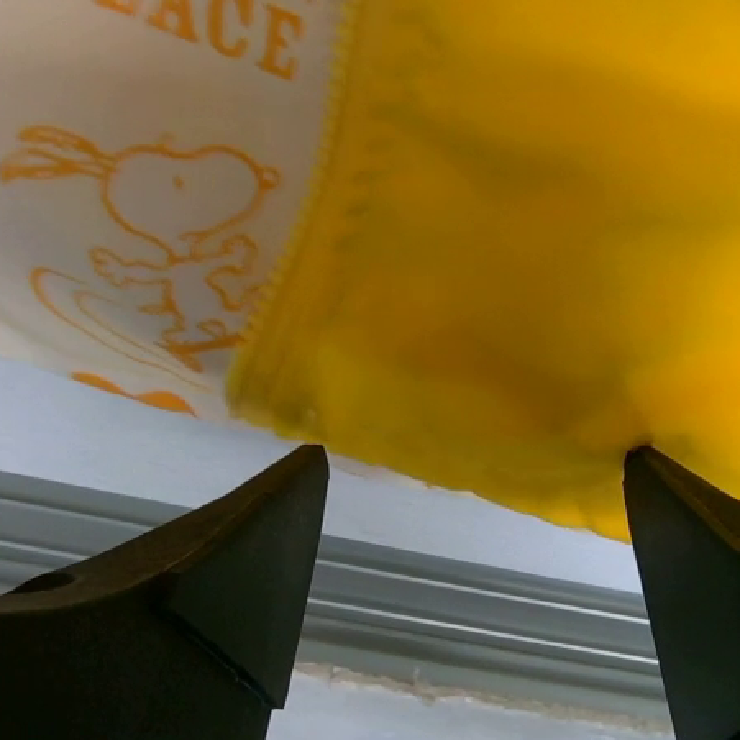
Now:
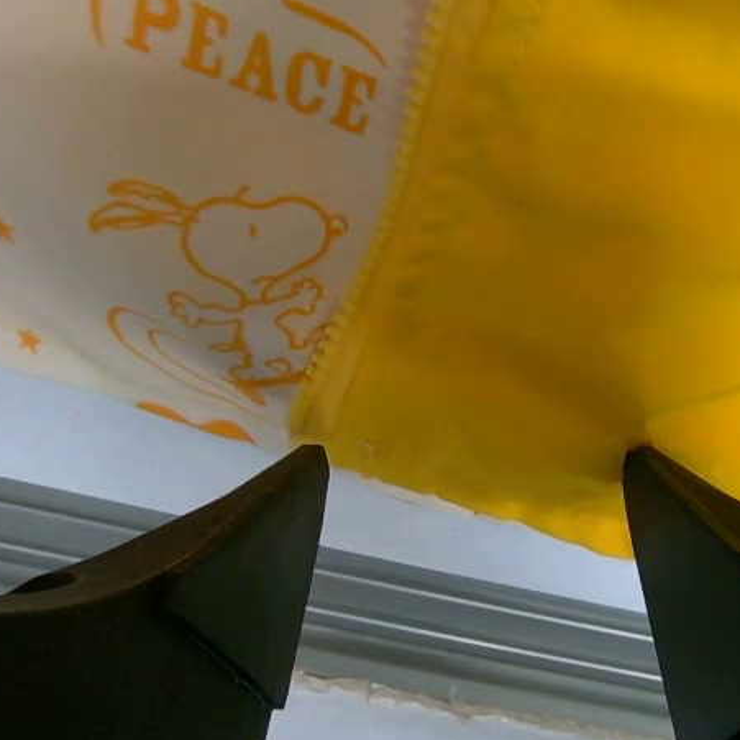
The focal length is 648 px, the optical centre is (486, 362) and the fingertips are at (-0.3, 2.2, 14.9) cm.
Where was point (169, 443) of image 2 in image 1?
[106, 416]
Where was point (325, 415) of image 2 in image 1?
[264, 382]
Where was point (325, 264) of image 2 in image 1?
[257, 220]
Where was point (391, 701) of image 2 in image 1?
[353, 684]
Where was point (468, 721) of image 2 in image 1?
[432, 702]
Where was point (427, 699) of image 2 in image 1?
[390, 682]
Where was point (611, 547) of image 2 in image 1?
[569, 518]
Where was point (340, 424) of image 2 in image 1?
[280, 391]
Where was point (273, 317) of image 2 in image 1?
[203, 276]
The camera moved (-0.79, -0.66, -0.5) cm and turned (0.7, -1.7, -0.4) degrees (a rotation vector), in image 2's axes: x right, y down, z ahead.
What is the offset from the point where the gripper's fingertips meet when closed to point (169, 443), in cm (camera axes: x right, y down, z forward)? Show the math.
Match in image 1: (106, 416)
Lens distortion: small
With the camera's turn undone = (106, 416) rotated by (-0.7, 1.7, 0.4) degrees = (131, 420)
Shift in x = 131 − 169 = -38 px
Pixels from centre = 131 − 486 = -355 px
Depth = (focal length × move right − pixels from centre × move ahead) / shift = (648 × (-0.79) − (-355) × (-0.5)) / (-38) = (-511.92 − 177.5) / (-38) = -689.42 / (-38) = 18.1 cm
Right of the camera = (x − centre x) × depth / focal length = (169 − 486) × 18.1 / 648 = -8.9 cm
Down from the camera = (y − centre y) × depth / focal length = (443 − 362) × 18.1 / 648 = 2.3 cm
From the fingertips = (right, down, depth) − fingertips = (-8.9, 2.3, 18.1) − (-0.3, 2.2, 14.9) = (-8.6, 0.1, 3.2) cm
Between the fingers? no
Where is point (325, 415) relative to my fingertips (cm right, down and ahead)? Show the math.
Match in image 1: (264, 382)
Lens distortion: small
With the camera's turn undone = (264, 382) rotated by (-0.7, 1.7, 0.4) degrees = (285, 388)
Shift in x = 285 − 325 = -40 px
Pixels from centre = 285 − 486 = -201 px
Depth = (focal length × move right − pixels from centre × move ahead) / shift = (648 × (-0.79) − (-201) × (-0.5)) / (-40) = (-511.92 − 100.5) / (-40) = -612.42 / (-40) = 15.3 cm
Right of the camera = (x − centre x) × depth / focal length = (325 − 486) × 15.3 / 648 = -3.8 cm
Down from the camera = (y − centre y) × depth / focal length = (415 − 362) × 15.3 / 648 = 1.3 cm
From the fingertips = (right, down, depth) − fingertips = (-3.8, 1.3, 15.3) − (-0.3, 2.2, 14.9) = (-3.5, -0.9, 0.4) cm
Between the fingers? maybe
